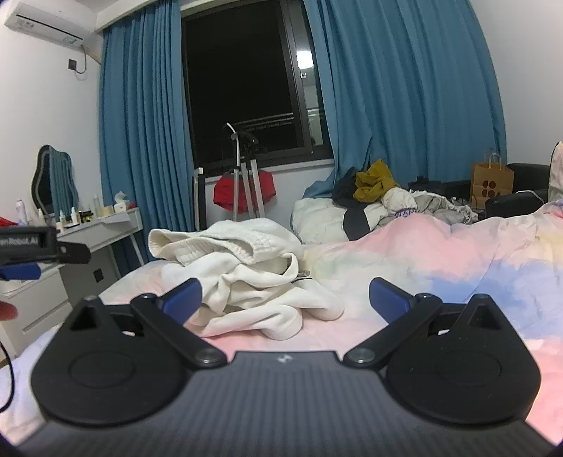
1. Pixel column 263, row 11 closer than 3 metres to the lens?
yep
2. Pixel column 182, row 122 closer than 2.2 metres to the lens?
yep
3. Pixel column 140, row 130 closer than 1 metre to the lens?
nope
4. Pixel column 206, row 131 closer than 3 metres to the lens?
yep
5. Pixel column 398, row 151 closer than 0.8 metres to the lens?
nope
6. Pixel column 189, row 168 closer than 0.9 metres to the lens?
nope
